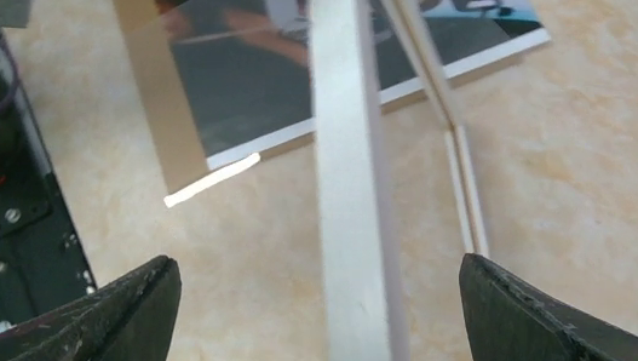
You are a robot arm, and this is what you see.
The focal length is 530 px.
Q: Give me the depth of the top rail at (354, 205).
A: roughly 17.7 centimeters
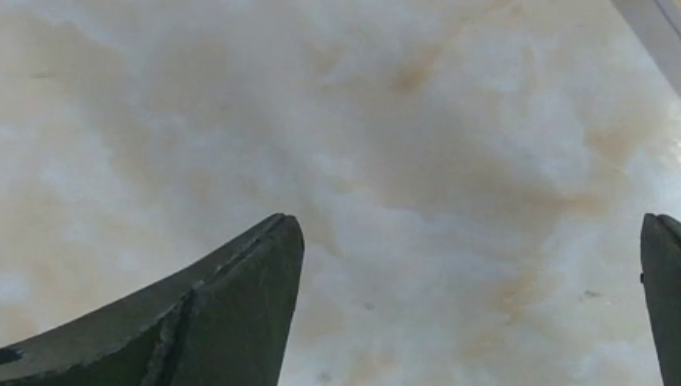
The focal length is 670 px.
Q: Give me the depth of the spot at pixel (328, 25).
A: roughly 19.1 centimeters
